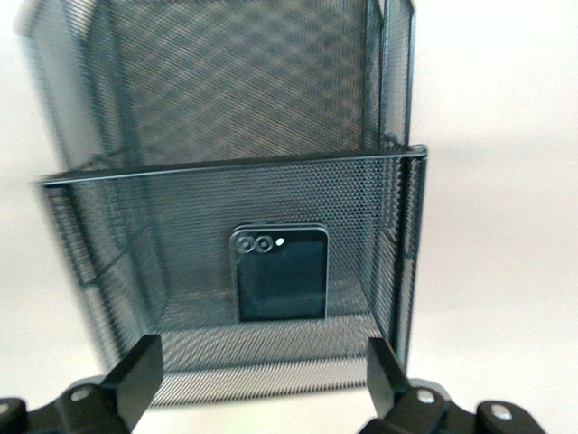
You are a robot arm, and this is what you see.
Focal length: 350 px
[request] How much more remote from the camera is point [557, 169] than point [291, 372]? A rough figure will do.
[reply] 9 centimetres
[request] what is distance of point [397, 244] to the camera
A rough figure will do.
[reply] 28 centimetres
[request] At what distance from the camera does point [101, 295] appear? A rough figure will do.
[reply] 27 centimetres
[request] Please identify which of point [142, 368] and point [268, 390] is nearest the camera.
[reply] point [142, 368]
